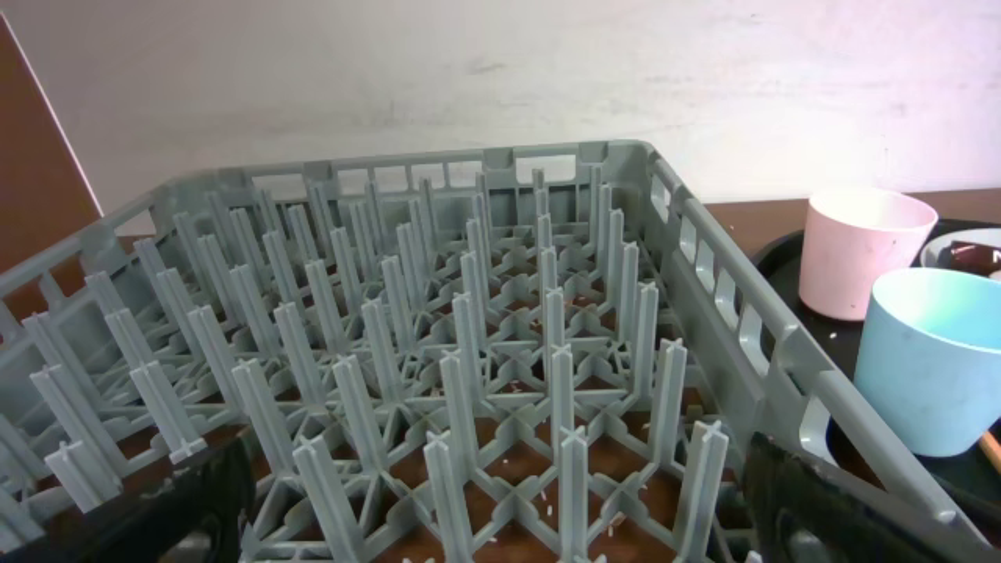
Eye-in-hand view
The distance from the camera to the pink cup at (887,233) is 33 cm.
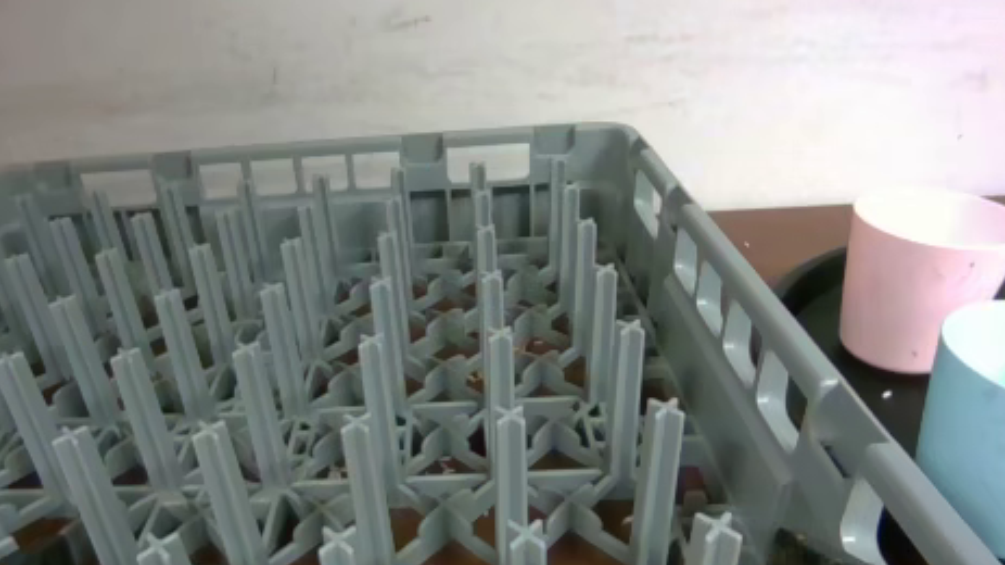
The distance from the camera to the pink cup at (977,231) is 37 cm.
